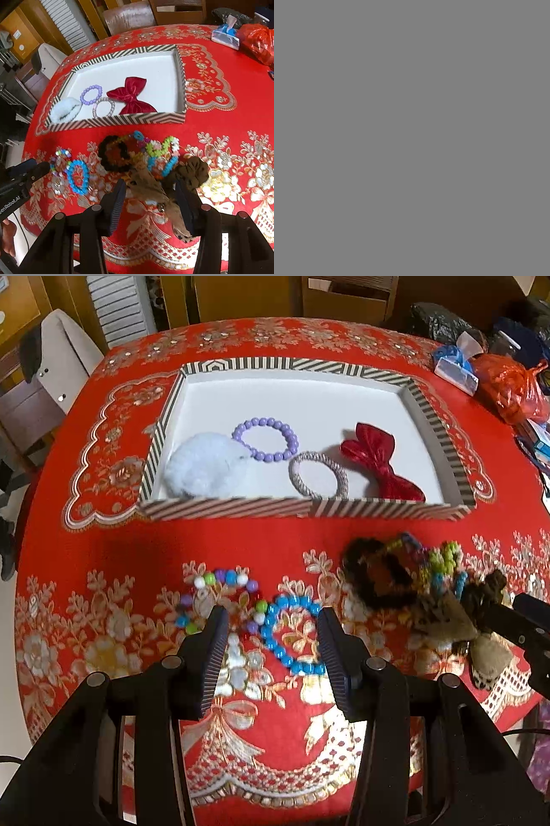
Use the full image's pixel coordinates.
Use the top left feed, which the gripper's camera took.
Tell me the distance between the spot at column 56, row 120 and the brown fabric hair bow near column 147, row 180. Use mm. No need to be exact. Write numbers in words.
two hundred thirty-four millimetres

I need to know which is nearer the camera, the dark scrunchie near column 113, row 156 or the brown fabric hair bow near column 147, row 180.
the brown fabric hair bow

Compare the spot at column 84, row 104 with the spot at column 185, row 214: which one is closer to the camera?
the spot at column 185, row 214

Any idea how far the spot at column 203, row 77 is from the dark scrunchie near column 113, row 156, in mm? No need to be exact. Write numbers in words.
two hundred fifty-three millimetres

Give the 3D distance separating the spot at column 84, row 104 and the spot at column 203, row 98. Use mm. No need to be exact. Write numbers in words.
two hundred sixty-nine millimetres

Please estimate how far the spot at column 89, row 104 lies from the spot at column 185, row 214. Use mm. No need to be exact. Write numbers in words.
two hundred ninety-two millimetres

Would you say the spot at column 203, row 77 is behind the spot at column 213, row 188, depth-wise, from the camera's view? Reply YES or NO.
YES

